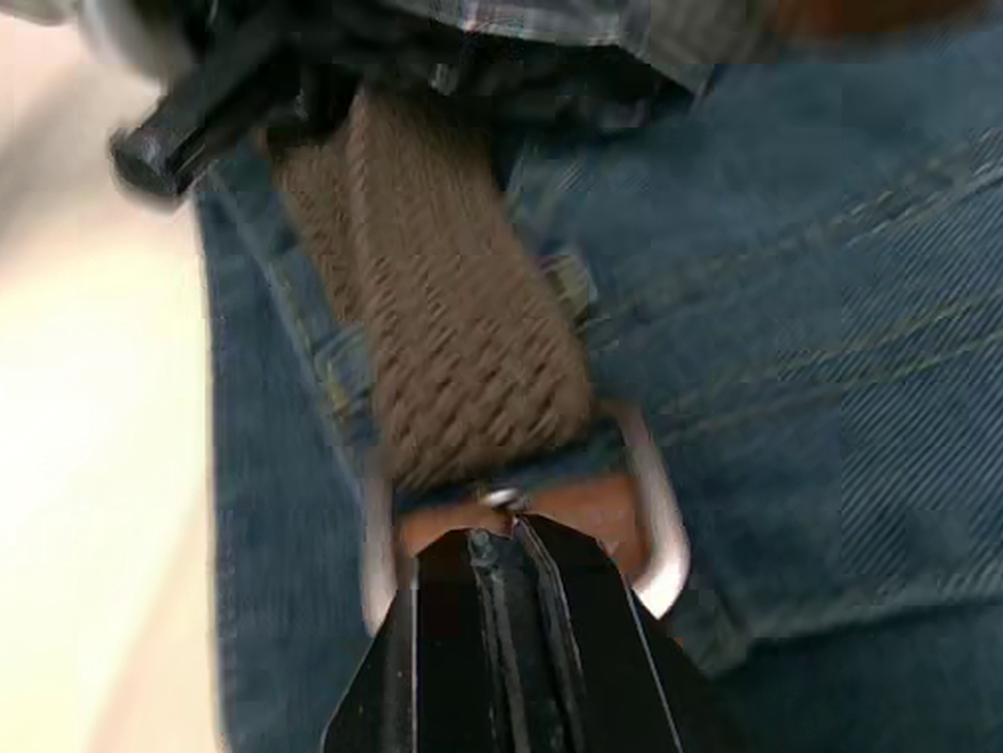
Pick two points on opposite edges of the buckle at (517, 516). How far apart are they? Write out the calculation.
Real size ~ 4.2 cm
Opposite edges: (365, 526), (677, 507)
Size in the image = sqrt((677 - 365)**2 + (526 - 507)**2) = 313 px
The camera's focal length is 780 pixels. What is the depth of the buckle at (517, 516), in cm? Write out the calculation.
Distance from the camera = focal length * real size / size in the image = 780 * 4.2 / 313 = 10.5 cm
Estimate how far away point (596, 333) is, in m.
0.132
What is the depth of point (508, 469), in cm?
11.1
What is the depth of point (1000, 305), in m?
0.114
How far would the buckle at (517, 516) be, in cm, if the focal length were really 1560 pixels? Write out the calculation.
Distance from the camera = focal length * real size / size in the image = 1560 * 4.2 / 313 = 20.9 cm
